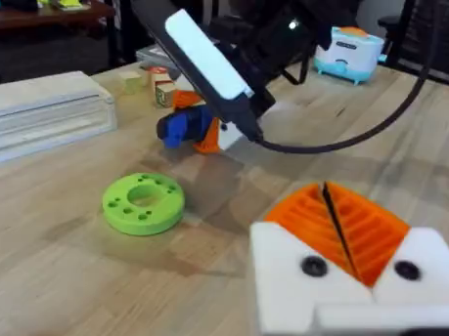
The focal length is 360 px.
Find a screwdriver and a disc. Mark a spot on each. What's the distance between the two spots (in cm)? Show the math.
Screwdriver: at (186, 127), depth ≈ 47.0 cm
Disc: at (144, 202), depth ≈ 40.9 cm
Difference in the image plane ≈ 10.3 cm
Depth difference = 47.0 - 40.9 = 6.1 cm
Distance = √(difference in the image plane² + depth difference²) = √(10.3² + 6.1²) = 12.0 cm
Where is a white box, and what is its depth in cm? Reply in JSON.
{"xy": [29, 114], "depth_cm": 46.9}
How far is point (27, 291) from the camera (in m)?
0.31
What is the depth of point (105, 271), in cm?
33.6
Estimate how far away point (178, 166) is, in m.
0.48
